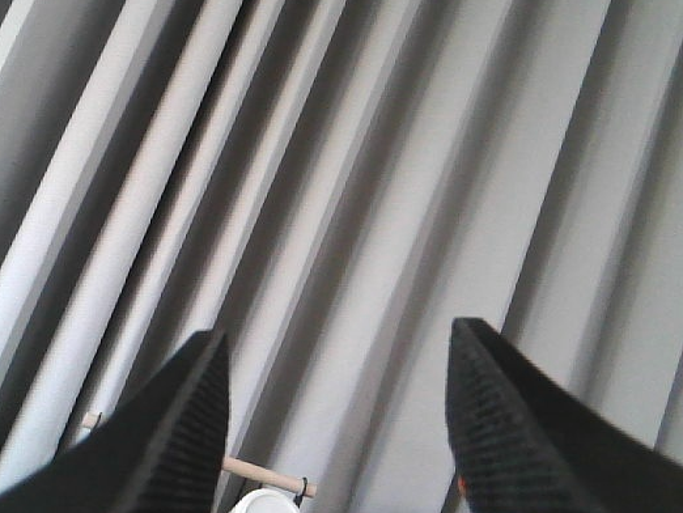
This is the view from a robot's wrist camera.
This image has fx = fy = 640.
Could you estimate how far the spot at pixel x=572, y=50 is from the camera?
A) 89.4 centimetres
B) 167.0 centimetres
A
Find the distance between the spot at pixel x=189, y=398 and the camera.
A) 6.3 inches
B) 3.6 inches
B
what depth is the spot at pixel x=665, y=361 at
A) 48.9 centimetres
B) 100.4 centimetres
B
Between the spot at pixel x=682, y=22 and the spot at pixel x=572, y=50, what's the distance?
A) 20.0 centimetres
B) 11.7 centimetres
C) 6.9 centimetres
A
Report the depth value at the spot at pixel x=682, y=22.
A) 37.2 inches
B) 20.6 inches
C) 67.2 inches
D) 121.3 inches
A
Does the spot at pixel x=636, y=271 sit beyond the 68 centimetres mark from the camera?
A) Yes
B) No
A
